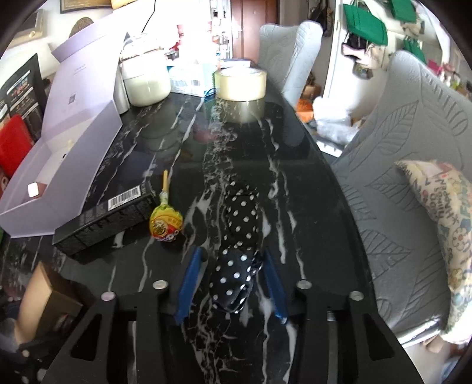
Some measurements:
Query: If the white jar were nudged slightly to the left from the camera's view, would the white jar and the tape roll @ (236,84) end up further apart or closer together?
Result: further apart
Query: Should the operator aim the camera further right or left to frame the white jar in the middle?
Result: left
Query: Would the lollipop lead if the tape roll and the lollipop got reeled in toward the camera together?
Result: yes
